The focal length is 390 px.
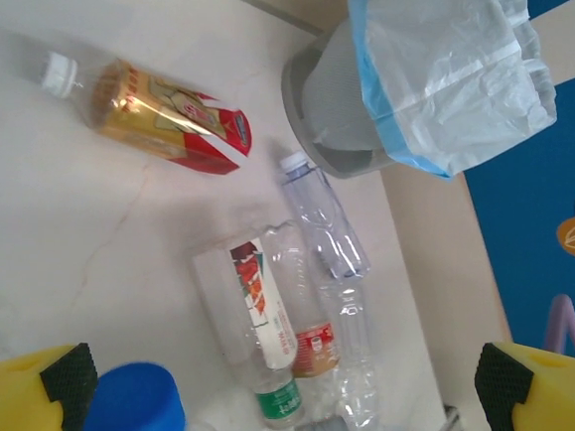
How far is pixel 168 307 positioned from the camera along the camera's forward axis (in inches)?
13.66

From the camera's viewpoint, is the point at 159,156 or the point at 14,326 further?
the point at 159,156

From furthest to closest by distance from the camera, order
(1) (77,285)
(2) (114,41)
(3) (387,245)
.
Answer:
(3) (387,245) > (2) (114,41) > (1) (77,285)

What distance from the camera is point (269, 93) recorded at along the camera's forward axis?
539 mm

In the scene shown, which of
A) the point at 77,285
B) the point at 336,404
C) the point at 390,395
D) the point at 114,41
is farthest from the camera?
the point at 390,395

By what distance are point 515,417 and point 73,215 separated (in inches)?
12.48

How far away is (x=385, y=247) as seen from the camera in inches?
26.44

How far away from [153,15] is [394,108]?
0.28 metres

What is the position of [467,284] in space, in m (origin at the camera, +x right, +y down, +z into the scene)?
(0.314, 0.121, 0.688)

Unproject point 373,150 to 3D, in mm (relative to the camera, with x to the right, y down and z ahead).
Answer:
(121, -92, 555)

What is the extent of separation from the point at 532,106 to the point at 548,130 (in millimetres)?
244

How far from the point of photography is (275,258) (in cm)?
40.6

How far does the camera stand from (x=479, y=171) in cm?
66.4

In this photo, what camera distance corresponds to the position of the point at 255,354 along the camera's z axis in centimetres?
34.8

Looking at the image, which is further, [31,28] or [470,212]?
[470,212]

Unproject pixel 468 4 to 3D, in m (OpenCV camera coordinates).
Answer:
(0.173, -0.202, 0.377)

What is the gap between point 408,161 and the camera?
0.48 m

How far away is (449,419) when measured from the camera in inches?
27.03

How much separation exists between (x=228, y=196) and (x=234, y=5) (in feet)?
0.93

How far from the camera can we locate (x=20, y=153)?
0.946 feet

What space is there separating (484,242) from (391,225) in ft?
0.51

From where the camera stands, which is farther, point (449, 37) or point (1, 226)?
point (449, 37)

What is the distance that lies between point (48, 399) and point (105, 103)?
10.94 inches
